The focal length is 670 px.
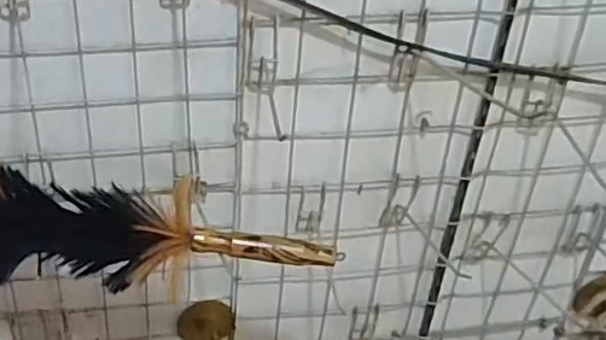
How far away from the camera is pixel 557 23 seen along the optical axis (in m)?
0.721

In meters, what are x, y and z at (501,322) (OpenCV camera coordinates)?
(0.255, 0.202, 0.926)

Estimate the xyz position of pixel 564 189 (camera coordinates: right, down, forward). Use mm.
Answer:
(290, 26, 829)

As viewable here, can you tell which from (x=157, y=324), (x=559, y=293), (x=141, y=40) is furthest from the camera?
(x=559, y=293)

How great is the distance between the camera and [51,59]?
23.58 inches

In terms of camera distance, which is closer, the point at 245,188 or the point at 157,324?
the point at 245,188

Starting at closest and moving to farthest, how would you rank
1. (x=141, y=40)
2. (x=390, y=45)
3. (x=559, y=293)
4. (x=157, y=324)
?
(x=141, y=40) → (x=390, y=45) → (x=157, y=324) → (x=559, y=293)

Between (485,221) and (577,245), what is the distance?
0.136 metres

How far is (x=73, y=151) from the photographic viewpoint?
0.645 metres

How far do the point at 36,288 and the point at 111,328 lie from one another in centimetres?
10.6

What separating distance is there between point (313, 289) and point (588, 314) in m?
0.370

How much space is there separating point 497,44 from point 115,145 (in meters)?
0.388

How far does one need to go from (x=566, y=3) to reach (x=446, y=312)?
388 millimetres

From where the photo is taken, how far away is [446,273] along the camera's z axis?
0.854 metres

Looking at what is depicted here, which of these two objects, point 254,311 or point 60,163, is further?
point 254,311

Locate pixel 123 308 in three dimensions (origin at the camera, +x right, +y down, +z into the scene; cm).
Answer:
(-20.9, 16.1, 75.7)

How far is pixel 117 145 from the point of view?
653 mm

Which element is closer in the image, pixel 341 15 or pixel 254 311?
pixel 341 15

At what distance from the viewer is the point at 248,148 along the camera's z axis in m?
0.696

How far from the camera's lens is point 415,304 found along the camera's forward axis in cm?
86.9

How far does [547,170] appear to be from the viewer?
803 mm

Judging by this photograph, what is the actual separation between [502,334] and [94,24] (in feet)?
2.180

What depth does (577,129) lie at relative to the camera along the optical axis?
2.614ft
